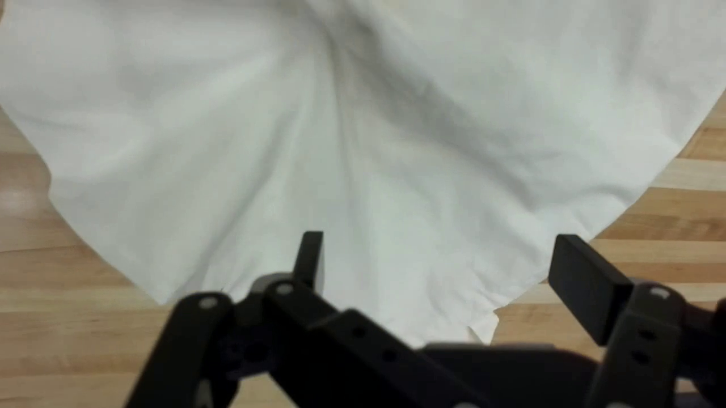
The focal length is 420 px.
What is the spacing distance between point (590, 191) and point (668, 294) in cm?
20.9

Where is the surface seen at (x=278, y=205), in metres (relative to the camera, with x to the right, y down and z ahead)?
(-0.054, 0.001, 0.262)

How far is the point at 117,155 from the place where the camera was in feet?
0.787

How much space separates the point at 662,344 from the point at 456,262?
0.803ft

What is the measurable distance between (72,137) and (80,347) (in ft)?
0.629

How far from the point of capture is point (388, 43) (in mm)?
225

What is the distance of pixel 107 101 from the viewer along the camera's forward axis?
224mm

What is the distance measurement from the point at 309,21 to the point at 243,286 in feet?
0.573

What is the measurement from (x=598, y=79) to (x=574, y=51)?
29mm

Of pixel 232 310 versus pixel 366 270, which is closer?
pixel 232 310

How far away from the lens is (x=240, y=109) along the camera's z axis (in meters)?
0.239

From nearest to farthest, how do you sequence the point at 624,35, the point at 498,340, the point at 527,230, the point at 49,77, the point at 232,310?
the point at 232,310 < the point at 49,77 < the point at 624,35 < the point at 527,230 < the point at 498,340

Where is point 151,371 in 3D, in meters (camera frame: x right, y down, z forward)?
(-0.043, 0.033, 0.083)

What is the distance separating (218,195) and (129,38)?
9.0cm

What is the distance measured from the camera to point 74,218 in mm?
230

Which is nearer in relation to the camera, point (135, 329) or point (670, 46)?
point (670, 46)

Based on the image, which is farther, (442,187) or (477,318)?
(477,318)

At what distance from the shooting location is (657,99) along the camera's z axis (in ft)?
0.917

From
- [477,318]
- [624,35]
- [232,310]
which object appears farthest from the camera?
[477,318]

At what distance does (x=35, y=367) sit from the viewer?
336 mm

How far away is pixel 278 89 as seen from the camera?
9.26 inches

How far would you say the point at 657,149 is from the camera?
0.305m

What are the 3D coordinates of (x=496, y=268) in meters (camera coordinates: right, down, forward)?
(0.106, 0.051, 0.334)
